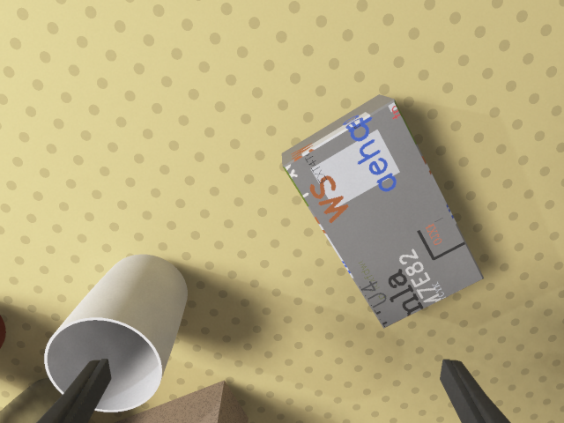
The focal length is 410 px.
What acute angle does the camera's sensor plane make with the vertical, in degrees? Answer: 70
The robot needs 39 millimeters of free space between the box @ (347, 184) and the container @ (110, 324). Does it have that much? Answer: yes
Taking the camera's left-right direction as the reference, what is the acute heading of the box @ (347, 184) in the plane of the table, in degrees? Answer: 59
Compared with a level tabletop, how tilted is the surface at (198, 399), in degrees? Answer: 90
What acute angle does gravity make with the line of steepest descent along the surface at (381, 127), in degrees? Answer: 90
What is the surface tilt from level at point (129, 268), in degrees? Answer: 88
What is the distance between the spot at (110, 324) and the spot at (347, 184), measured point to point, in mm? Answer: 140
